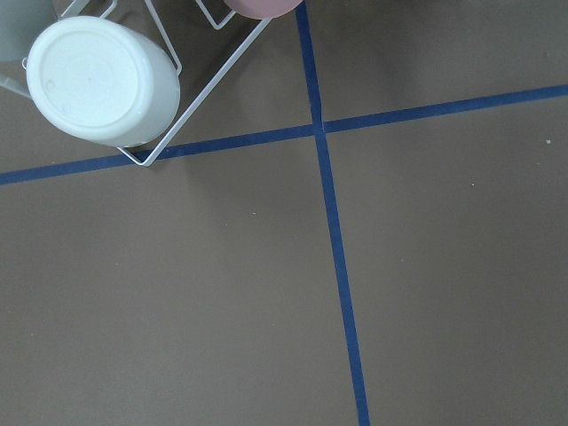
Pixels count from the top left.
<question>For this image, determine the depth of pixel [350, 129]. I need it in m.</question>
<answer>Approx. 0.356 meters</answer>
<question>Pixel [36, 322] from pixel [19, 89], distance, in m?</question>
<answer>Approx. 0.205 meters</answer>
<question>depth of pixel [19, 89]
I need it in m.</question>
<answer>Approx. 0.260 meters</answer>
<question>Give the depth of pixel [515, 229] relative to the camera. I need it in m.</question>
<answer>Approx. 0.363 meters</answer>
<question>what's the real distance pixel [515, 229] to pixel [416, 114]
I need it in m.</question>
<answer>Approx. 0.134 meters</answer>
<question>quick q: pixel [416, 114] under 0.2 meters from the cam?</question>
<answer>No</answer>
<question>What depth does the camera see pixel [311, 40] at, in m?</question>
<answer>Approx. 0.352 meters</answer>
